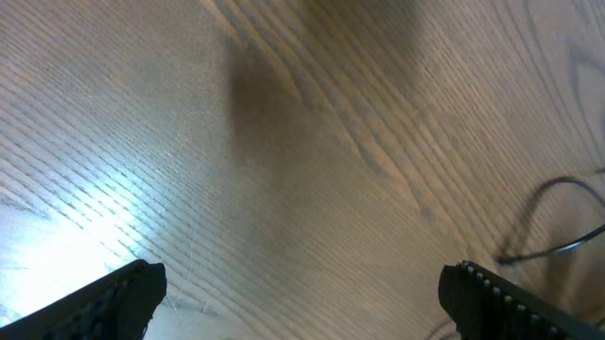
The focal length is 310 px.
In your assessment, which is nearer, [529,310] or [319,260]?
[529,310]

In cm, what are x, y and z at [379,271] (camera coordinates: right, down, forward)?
(7.4, 9.9, 30.1)

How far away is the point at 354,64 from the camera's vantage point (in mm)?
259

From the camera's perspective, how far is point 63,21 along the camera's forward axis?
0.642 feet

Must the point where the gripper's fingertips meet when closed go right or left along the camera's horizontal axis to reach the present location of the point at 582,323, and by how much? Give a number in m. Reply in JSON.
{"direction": "right", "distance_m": 0.056}

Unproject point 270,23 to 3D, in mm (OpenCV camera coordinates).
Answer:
(-26, -113, 234)

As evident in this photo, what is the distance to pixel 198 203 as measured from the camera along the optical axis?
239mm

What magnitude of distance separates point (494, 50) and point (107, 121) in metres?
0.348

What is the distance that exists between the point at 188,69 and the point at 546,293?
48.1 centimetres

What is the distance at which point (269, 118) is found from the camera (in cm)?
24.5

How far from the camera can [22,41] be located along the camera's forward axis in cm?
19.1

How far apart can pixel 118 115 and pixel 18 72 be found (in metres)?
0.060

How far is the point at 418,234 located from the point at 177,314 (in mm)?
232

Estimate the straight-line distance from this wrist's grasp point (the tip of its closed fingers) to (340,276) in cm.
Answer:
20.7

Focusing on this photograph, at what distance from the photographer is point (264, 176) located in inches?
9.88

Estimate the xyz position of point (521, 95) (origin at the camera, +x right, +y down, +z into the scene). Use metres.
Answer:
(0.229, -0.079, 0.321)

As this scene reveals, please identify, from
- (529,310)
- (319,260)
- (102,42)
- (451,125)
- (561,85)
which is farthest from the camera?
(561,85)

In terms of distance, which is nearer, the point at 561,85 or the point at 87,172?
the point at 87,172

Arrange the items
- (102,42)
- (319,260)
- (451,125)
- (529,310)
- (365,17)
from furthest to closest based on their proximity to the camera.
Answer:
(451,125) > (319,260) > (365,17) > (102,42) > (529,310)

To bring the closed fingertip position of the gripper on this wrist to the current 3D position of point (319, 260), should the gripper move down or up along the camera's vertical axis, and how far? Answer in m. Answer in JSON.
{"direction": "down", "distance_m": 0.048}

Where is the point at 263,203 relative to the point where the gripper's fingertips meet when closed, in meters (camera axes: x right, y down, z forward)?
(-0.033, -0.007, 0.159)

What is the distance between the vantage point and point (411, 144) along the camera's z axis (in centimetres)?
28.9

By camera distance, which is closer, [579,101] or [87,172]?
[87,172]

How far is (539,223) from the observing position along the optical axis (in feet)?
1.180

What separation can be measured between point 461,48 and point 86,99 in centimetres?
31.6

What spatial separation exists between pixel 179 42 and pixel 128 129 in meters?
0.072

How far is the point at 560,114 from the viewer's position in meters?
0.342
